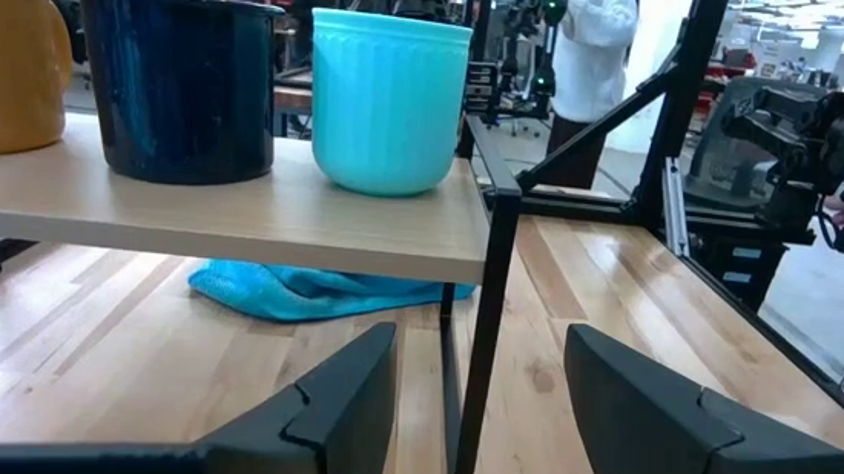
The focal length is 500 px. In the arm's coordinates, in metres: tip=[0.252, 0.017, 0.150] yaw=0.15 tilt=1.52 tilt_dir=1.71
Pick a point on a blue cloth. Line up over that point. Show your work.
Blue cloth: pixel (280, 293)
Spot straight below the gripper: below the picture
Error right in the picture ≈ -0.139 m
Error up in the picture ≈ 0.299 m
Picture right, in the arm's axes = (cos(yaw), sin(yaw)) = (cos(0.15), sin(0.15)) = (0.989, 0.149)
Picture up, in the arm's axes = (-sin(yaw), cos(yaw)) = (-0.149, 0.989)
Move = error right × picture right + error up × picture up = -0.139 × (0.989, 0.149) + 0.299 × (-0.149, 0.989) = (-0.182, 0.275) m
New position = tip + move = (0.252, 0.017) + (-0.182, 0.275) = (0.070, 0.292) m
Distance to move = √((-0.182)² + 0.275²) = 0.330 m
Already lined up (within 0.02 m)? 0.330 ≥ 0.02, so no
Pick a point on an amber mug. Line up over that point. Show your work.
Amber mug: pixel (9, 40)
Spot straight below the gripper: below the picture
Error right in the picture ≈ -0.248 m
Error up in the picture ≈ 0.193 m
Picture right, in the arm's axes = (cos(yaw), sin(yaw)) = (cos(0.15), sin(0.15)) = (0.989, 0.149)
Picture up, in the arm's axes = (-sin(yaw), cos(yaw)) = (-0.149, 0.989)
Move = error right × picture right + error up × picture up = -0.248 × (0.989, 0.149) + 0.193 × (-0.149, 0.989) = (-0.274, 0.154) m
New position = tip + move = (0.252, 0.017) + (-0.274, 0.154) = (-0.022, 0.171) m
Distance to move = √((-0.274)² + 0.154²) = 0.314 m
Already lined up (within 0.02 m)? 0.314 ≥ 0.02, so no
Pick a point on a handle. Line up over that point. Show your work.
Handle: pixel (59, 26)
Spot straight below the gripper: below the picture
Error right in the picture ≈ -0.258 m
Error up in the picture ≈ 0.246 m
Picture right, in the arm's axes = (cos(yaw), sin(yaw)) = (cos(0.15), sin(0.15)) = (0.989, 0.149)
Picture up, in the arm's axes = (-sin(yaw), cos(yaw)) = (-0.149, 0.989)
Move = error right × picture right + error up × picture up = -0.258 × (0.989, 0.149) + 0.246 × (-0.149, 0.989) = (-0.292, 0.205) m
New position = tip + move = (0.252, 0.017) + (-0.292, 0.205) = (-0.040, 0.222) m
Distance to move = √((-0.292)² + 0.205²) = 0.357 m
Already lined up (within 0.02 m)? 0.357 ≥ 0.02, so no
